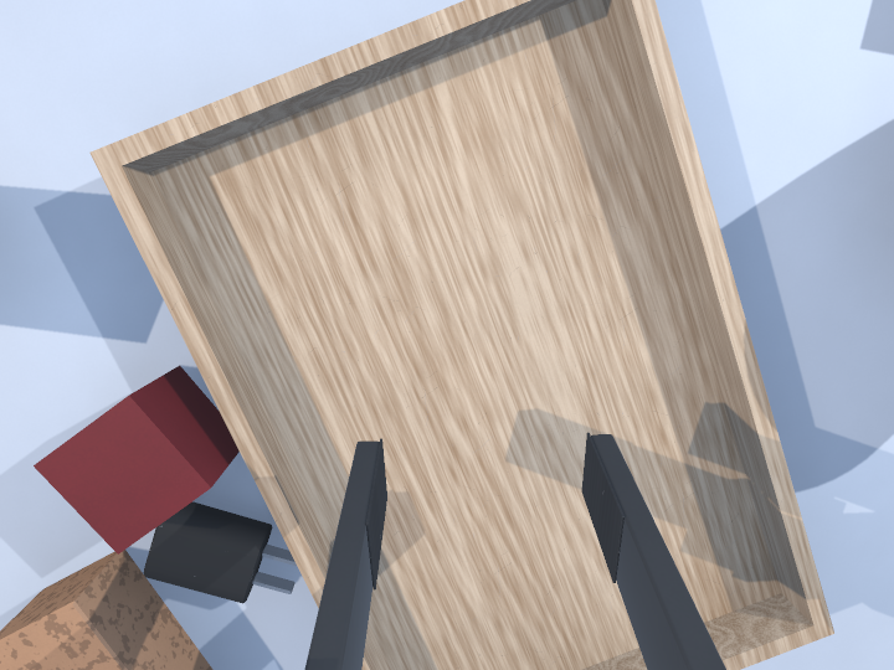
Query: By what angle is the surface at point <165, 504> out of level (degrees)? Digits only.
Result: 0
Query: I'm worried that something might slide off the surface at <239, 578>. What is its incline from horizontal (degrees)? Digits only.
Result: 0
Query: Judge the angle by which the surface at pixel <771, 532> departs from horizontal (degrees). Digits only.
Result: 90
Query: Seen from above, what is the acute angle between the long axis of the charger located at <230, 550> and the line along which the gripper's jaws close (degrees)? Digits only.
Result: 21
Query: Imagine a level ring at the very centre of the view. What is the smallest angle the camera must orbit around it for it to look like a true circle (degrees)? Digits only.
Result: 11
